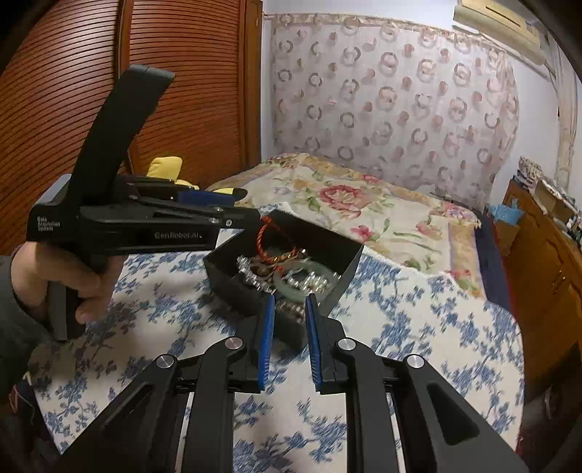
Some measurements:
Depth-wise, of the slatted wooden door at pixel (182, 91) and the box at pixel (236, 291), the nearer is the box.
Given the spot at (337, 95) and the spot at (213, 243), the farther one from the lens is the spot at (337, 95).
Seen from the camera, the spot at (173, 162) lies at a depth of 589 millimetres.
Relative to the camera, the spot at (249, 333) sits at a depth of 86 millimetres.
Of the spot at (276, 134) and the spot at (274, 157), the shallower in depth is the spot at (274, 157).
